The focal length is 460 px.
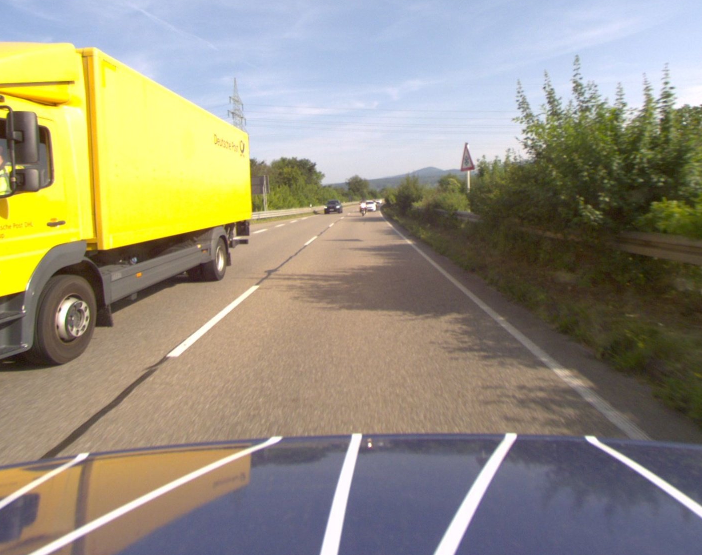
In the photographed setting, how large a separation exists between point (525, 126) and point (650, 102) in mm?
1545

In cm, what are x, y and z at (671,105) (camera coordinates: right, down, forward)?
(380, -203, 508)

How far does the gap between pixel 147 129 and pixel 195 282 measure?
3.84m

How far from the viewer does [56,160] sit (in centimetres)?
452

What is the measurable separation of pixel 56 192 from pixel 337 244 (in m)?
12.6

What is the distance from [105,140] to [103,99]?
1.73ft

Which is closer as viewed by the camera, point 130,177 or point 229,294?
point 130,177

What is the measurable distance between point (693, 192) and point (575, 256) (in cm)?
157

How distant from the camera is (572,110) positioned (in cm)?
745

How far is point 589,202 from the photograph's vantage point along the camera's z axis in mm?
5583

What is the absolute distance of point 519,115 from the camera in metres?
7.40

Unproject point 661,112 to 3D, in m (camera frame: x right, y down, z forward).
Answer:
(3.73, -1.97, 5.18)

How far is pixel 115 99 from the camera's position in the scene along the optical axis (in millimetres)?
5141

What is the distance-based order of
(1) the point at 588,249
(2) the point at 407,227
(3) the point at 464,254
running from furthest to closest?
(2) the point at 407,227 → (3) the point at 464,254 → (1) the point at 588,249

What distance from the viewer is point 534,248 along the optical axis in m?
8.70

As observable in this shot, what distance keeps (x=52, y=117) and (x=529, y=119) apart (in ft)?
21.7

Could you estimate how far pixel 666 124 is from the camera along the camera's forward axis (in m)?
5.23

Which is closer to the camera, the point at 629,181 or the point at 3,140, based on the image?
the point at 3,140

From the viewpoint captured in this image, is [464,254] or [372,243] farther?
[372,243]

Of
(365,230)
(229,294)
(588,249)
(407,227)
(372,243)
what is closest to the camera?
(588,249)

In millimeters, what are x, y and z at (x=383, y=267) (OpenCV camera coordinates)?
(811, -301, 11205)

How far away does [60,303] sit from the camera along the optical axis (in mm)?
4720

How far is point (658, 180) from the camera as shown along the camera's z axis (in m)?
5.29
